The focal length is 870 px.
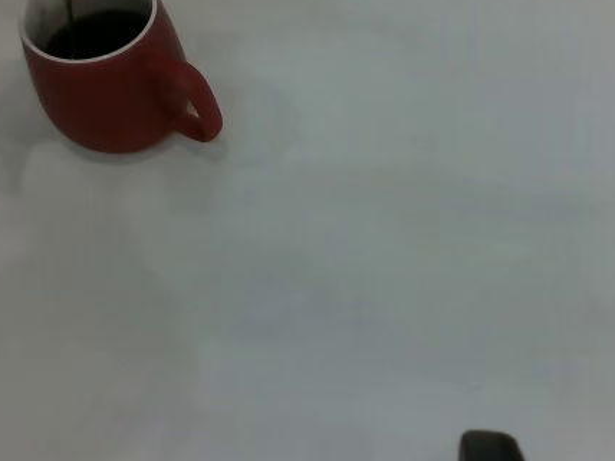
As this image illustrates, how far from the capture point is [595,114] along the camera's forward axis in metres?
0.59

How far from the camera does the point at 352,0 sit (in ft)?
2.13

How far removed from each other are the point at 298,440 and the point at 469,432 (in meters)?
0.09

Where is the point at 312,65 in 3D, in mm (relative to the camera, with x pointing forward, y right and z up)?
(618, 4, 116)

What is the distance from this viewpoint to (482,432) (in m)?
0.48

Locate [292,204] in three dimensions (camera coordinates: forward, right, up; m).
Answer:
(0.558, -0.010, 0.017)

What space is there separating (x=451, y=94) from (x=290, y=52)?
118 mm

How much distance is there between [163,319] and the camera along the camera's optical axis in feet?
1.70

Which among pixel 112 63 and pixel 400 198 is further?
pixel 400 198

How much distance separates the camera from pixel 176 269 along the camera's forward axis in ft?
1.76

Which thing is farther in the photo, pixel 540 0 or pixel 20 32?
pixel 540 0

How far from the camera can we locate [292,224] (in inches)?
21.68

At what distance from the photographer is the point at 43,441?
0.48 metres

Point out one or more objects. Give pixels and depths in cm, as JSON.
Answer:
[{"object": "red cup", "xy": [104, 94], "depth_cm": 52.7}]

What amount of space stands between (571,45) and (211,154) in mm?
268

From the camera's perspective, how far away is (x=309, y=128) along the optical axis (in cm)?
58.9

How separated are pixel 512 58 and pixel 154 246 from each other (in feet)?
0.93

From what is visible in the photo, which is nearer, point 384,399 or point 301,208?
point 384,399
